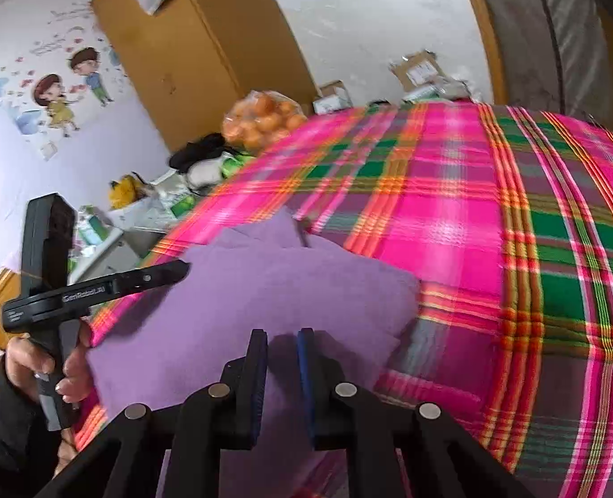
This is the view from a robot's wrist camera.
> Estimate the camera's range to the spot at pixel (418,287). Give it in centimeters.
About 15.6 centimeters.
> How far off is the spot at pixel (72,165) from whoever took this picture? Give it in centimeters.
About 105.6 centimeters.
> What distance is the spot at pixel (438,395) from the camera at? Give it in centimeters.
Looks like 11.6 centimeters.
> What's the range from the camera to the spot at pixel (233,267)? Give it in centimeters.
Around 20.4 centimeters.
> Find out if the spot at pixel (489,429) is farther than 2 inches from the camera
Yes
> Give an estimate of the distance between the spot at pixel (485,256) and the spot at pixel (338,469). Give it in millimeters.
Looks like 167 millimeters.
